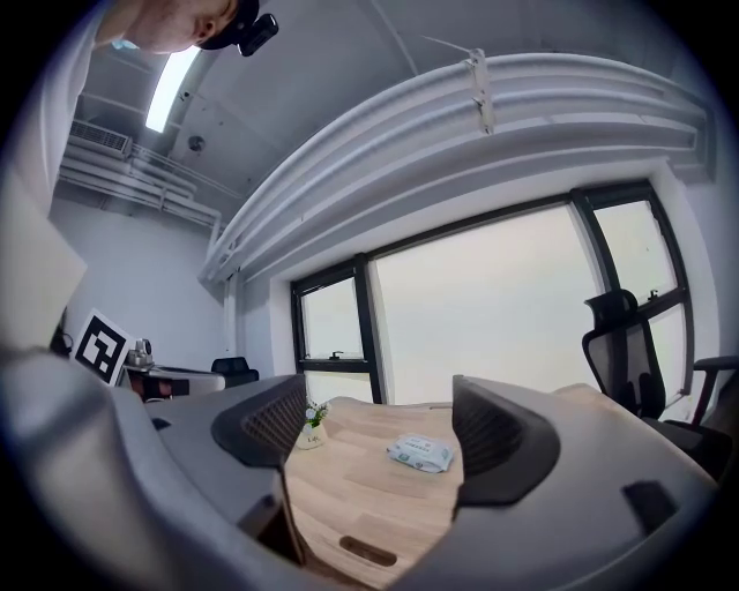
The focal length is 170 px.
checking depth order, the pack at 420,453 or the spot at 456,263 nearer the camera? pack at 420,453
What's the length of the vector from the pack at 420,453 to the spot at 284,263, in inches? 63.6
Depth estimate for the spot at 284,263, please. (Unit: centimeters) 147.4
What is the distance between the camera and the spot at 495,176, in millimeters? 708
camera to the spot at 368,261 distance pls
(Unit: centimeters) 139.4
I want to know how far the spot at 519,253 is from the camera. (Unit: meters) 0.909
